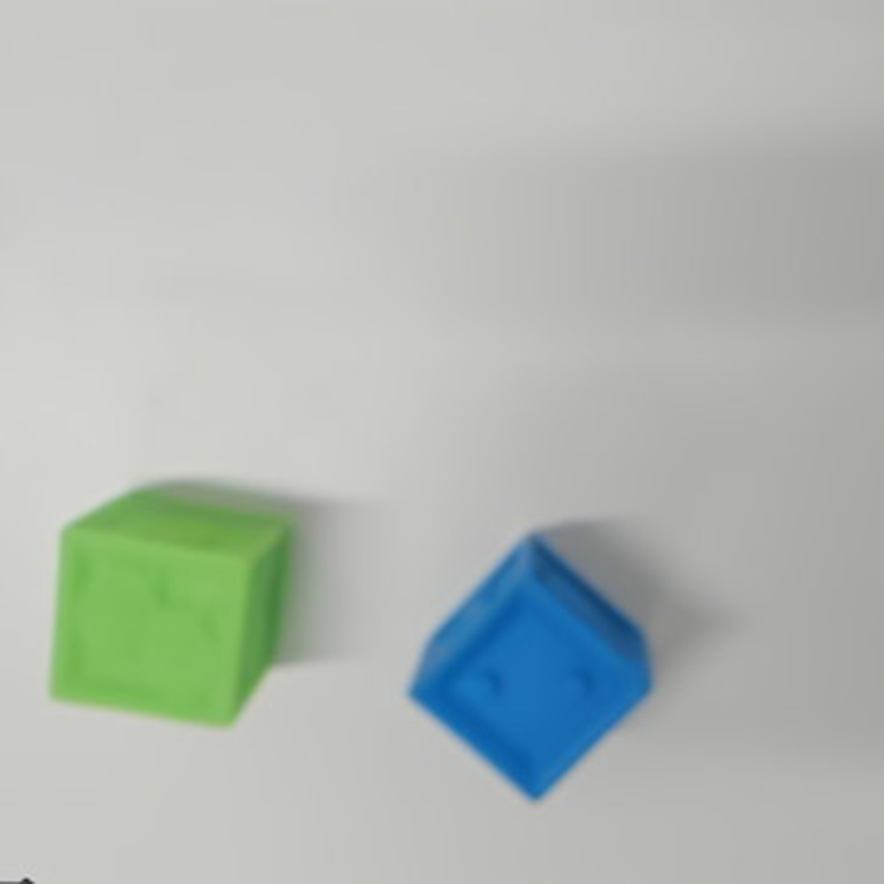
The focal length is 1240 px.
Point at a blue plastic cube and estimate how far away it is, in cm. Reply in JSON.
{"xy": [531, 666], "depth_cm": 37.3}
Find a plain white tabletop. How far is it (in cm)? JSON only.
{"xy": [865, 320], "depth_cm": 39.4}
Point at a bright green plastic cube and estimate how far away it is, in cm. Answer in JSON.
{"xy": [165, 610], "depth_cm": 36.7}
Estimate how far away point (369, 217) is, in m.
0.39
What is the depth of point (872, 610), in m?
0.42
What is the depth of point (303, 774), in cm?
43.7
